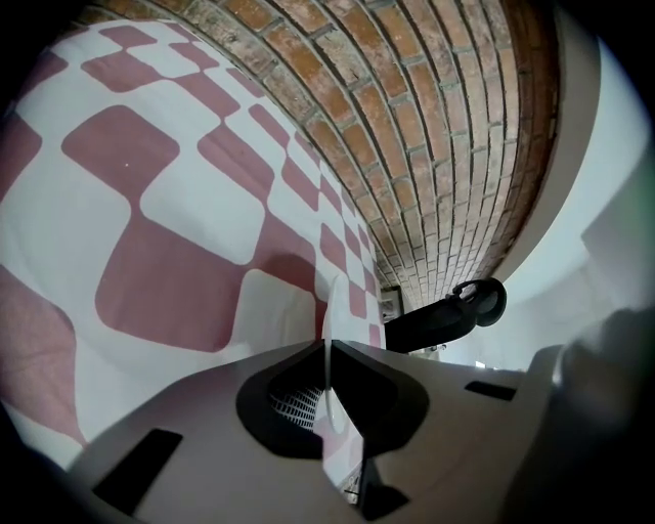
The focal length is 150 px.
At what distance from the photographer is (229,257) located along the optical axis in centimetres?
10.6

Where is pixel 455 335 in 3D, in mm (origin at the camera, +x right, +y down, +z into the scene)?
(341, 189, 313)

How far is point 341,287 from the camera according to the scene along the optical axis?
24.4cm

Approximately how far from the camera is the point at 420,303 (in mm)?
1429

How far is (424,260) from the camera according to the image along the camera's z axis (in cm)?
71.3

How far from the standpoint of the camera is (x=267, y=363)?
0.071 m

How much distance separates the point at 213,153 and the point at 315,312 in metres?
0.196

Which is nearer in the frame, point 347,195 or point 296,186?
point 296,186

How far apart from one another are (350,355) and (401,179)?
440 millimetres

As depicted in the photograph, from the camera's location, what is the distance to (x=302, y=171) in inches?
9.34

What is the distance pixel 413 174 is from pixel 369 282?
1.028 ft

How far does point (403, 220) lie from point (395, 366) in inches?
20.86

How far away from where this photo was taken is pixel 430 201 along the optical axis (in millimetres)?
413

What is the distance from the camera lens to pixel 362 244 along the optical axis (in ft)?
1.375

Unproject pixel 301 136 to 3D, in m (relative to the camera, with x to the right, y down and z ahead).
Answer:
(-0.051, -0.268, 0.273)

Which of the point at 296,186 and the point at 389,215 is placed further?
the point at 389,215
